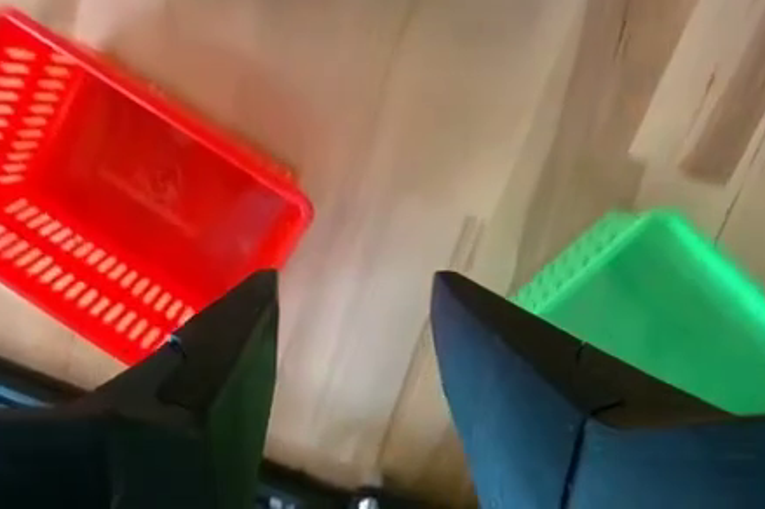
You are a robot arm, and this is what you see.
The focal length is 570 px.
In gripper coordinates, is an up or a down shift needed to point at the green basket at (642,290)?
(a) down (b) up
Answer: a
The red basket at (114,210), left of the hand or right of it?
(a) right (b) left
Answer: b
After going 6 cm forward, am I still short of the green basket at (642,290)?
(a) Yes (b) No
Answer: a
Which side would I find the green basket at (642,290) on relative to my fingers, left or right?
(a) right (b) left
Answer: a
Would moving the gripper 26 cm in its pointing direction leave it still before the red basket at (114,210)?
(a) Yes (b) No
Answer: b
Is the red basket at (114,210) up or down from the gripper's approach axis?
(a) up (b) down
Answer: b
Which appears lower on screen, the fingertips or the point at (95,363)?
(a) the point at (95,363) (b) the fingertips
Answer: a
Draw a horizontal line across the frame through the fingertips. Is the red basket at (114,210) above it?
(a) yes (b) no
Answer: a
